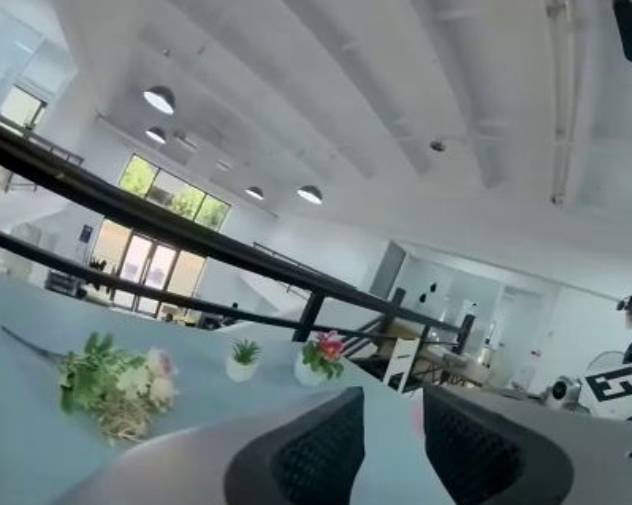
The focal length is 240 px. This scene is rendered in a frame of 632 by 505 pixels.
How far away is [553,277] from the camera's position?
2323 millimetres

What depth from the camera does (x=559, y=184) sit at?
209.8 cm

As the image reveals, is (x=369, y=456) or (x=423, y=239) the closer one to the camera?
(x=369, y=456)

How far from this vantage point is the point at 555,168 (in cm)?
196.0

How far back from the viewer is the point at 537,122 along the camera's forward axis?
1895mm

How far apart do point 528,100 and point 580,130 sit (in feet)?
2.328

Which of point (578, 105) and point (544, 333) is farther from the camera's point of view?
point (544, 333)

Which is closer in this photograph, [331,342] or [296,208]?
[331,342]

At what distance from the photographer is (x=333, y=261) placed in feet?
19.165

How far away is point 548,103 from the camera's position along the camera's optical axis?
158.9 cm

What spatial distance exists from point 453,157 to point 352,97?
6.608ft

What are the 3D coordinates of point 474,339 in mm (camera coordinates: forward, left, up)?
(4211, -3368, -1939)

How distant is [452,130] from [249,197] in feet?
19.243

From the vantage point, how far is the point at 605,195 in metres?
1.694

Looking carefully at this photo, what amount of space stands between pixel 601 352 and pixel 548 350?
2.610ft

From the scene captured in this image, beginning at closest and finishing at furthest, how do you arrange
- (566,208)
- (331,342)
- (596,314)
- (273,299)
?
(331,342)
(596,314)
(566,208)
(273,299)

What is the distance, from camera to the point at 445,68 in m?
2.013

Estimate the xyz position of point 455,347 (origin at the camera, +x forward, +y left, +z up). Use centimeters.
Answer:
(282.1, -191.5, -137.4)

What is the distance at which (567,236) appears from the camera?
2.276 metres

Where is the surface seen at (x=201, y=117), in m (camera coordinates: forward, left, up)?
(5.658, 2.958, 3.268)

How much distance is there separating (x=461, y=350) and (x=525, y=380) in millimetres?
1397

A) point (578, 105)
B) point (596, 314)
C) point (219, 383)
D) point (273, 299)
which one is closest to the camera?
point (219, 383)

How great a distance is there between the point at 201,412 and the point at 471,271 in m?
5.472
